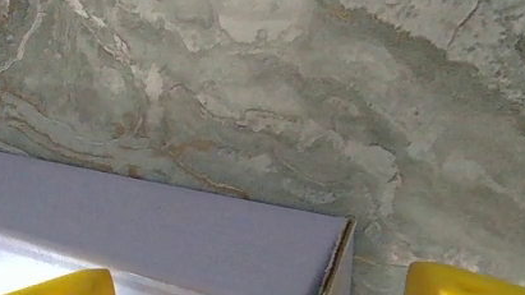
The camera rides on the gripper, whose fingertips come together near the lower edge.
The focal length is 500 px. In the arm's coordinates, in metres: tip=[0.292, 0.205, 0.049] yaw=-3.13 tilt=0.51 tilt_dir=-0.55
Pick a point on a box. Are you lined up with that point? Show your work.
Box: pixel (234, 286)
Going straight down, the gripper lands at: (286, 258)
Offset right in the picture ≈ -0.009 m
Offset up in the picture ≈ -0.005 m
Picture right, in the arm's axes = (cos(yaw), sin(yaw)) = (cos(-3.13), sin(-3.13)) = (-1.000, -0.012)
Picture up, in the arm's axes = (-sin(yaw), cos(yaw)) = (0.012, -1.000)
Move = offset right × picture right + offset up × picture up = -0.009 × (-1.000, -0.012) + (-0.005) × (0.012, -1.000) = (0.009, 0.005) m
New position = tip + move = (0.292, 0.205) + (0.009, 0.005) = (0.301, 0.210) m
Length of the move = √(0.009² + 0.005²) = 0.010 m
Lined up (within 0.02 m)? 0.010 < 0.02, so yes
